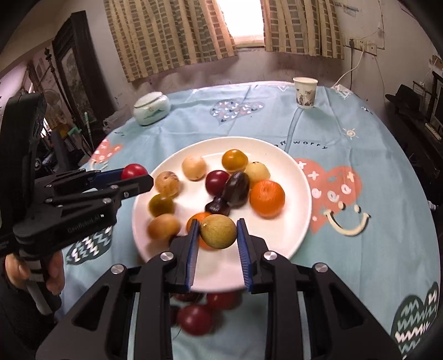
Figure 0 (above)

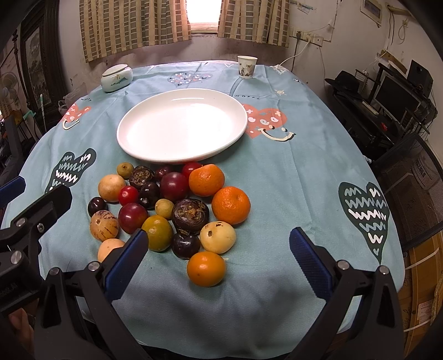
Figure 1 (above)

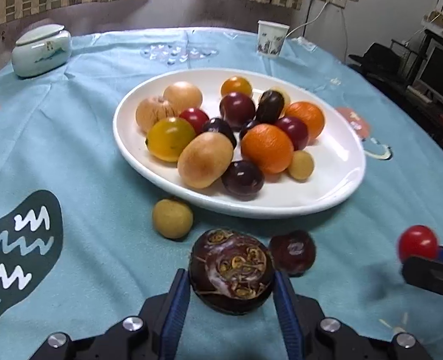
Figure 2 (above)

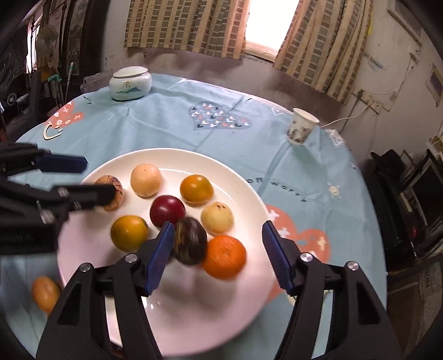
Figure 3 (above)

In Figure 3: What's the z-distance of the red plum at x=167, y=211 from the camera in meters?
0.169 m
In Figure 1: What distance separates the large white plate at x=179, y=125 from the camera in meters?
0.330 m
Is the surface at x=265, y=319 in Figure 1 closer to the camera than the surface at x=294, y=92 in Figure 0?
yes
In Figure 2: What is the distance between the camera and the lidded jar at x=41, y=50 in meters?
0.361 m
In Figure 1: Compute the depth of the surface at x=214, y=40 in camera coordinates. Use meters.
0.887 m
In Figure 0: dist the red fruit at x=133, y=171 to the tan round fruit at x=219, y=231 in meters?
0.117 m
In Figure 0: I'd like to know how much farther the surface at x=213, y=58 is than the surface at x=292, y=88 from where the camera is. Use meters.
0.326 m
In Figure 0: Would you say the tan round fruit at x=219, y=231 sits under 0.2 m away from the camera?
yes
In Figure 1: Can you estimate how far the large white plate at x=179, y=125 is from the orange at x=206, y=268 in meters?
0.280 m
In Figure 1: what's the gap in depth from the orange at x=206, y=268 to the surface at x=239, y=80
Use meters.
0.366 m
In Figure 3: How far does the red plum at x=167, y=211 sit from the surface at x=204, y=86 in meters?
0.525 m
